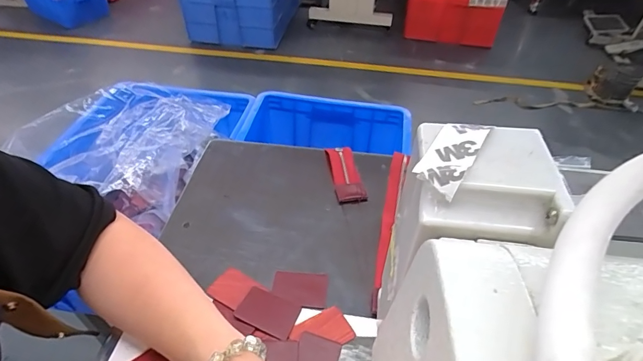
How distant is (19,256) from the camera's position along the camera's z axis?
0.261 metres

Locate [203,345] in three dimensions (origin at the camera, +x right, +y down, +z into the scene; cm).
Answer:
(-8.1, 11.4, 26.9)

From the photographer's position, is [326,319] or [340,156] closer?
[326,319]

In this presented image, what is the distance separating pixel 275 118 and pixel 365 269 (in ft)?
2.146

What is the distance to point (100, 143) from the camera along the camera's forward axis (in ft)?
2.516

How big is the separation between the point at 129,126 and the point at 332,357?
64.5cm

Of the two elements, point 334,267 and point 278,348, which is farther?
point 334,267

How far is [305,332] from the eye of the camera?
338mm

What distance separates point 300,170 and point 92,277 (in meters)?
0.253

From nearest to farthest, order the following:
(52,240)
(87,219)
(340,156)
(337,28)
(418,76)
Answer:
1. (52,240)
2. (87,219)
3. (340,156)
4. (418,76)
5. (337,28)

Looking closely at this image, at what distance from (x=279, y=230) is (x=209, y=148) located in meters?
0.165

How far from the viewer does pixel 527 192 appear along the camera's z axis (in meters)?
0.121

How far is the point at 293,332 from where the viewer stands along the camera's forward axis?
1.108ft

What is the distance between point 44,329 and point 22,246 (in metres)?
0.075

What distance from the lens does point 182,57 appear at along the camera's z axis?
2389 millimetres

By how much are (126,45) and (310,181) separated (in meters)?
2.446

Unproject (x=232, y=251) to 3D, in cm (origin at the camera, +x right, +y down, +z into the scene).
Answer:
(-9.1, 7.3, 40.0)

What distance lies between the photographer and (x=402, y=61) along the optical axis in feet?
8.317

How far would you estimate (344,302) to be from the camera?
363mm

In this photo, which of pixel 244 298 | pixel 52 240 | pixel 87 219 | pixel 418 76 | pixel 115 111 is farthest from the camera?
pixel 418 76

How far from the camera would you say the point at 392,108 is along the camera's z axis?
0.916 m

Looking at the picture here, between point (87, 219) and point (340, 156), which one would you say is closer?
point (87, 219)

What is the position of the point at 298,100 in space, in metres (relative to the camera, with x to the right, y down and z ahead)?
(-0.056, -0.192, 0.944)
